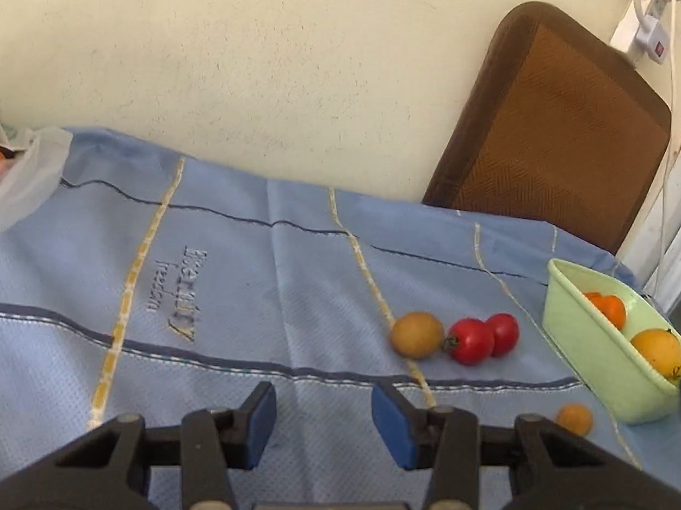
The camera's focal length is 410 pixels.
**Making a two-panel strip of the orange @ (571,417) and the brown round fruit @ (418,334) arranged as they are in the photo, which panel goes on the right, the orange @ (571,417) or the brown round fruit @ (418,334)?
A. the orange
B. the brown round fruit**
A.

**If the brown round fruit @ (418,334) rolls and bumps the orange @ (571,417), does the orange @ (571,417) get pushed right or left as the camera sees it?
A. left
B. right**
B.

